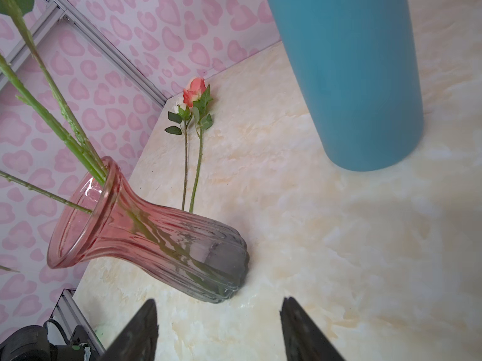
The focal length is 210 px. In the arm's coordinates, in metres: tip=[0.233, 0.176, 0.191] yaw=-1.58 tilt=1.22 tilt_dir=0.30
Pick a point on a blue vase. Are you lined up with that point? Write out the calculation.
Blue vase: pixel (347, 40)
Where the gripper would land if lowered straight down: (334, 335)
Error right in the picture ≈ 0.100 m
Error up in the picture ≈ 0.146 m
Picture right, in the arm's axes = (cos(yaw), sin(yaw)) = (cos(-1.58), sin(-1.58)) = (-0.009, -1.000)
Picture up, in the arm's axes = (-sin(yaw), cos(yaw)) = (1.000, -0.009)
Move = error right × picture right + error up × picture up = 0.100 × (-0.009, -1.000) + 0.146 × (1.000, -0.009) = (0.145, -0.101) m
Goal = tip + move = (0.233, 0.176) + (0.145, -0.101) = (0.378, 0.075) m
Length of the move = √(0.145² + (-0.101)²) = 0.177 m
Lined up (within 0.02 m)? 0.177 ≥ 0.02, so no
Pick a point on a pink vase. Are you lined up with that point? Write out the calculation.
Pink vase: pixel (183, 246)
Where the gripper would land if lowered straight down: (334, 335)
Error right in the picture ≈ -0.105 m
Error up in the picture ≈ 0.078 m
Picture right, in the arm's axes = (cos(yaw), sin(yaw)) = (cos(-1.58), sin(-1.58)) = (-0.009, -1.000)
Picture up, in the arm's axes = (-sin(yaw), cos(yaw)) = (1.000, -0.009)
Move = error right × picture right + error up × picture up = -0.105 × (-0.009, -1.000) + 0.078 × (1.000, -0.009) = (0.079, 0.104) m
Goal = tip + move = (0.233, 0.176) + (0.079, 0.104) = (0.312, 0.280) m
Length of the move = √(0.079² + 0.104²) = 0.131 m
Lined up (within 0.02 m)? 0.131 ≥ 0.02, so no
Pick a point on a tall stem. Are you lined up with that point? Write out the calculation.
Tall stem: pixel (191, 202)
Where the gripper would land if lowered straight down: (334, 335)
Error right in the picture ≈ -0.210 m
Error up in the picture ≈ 0.231 m
Picture right, in the arm's axes = (cos(yaw), sin(yaw)) = (cos(-1.58), sin(-1.58)) = (-0.009, -1.000)
Picture up, in the arm's axes = (-sin(yaw), cos(yaw)) = (1.000, -0.009)
Move = error right × picture right + error up × picture up = -0.210 × (-0.009, -1.000) + 0.231 × (1.000, -0.009) = (0.233, 0.208) m
Goal = tip + move = (0.233, 0.176) + (0.233, 0.208) = (0.466, 0.384) m
Length of the move = √(0.233² + 0.208²) = 0.312 m
Lined up (within 0.02 m)? 0.312 ≥ 0.02, so no
